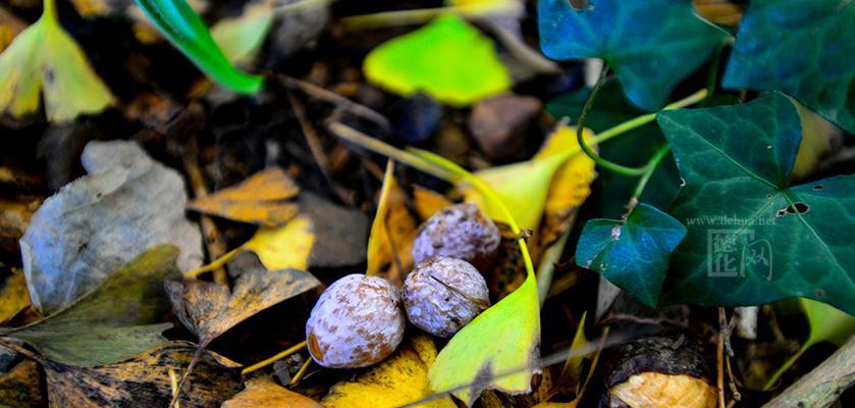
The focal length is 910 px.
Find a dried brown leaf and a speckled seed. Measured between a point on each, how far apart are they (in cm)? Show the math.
Dried brown leaf: at (236, 302), depth ≈ 22.4 cm
Speckled seed: at (355, 322), depth ≈ 20.7 cm
Gap across the image ≈ 3.1 cm
Depth gap = 22.4 - 20.7 = 1.7 cm
Distance = √(gap across the image² + depth gap²) = √(3.1² + 1.7²) = 3.5 cm
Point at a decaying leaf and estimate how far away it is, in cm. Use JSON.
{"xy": [104, 224], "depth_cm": 23.2}
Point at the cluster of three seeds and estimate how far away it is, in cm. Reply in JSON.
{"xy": [424, 294], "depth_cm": 21.3}
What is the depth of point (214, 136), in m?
0.269
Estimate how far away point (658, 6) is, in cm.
23.0
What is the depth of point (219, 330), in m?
0.217
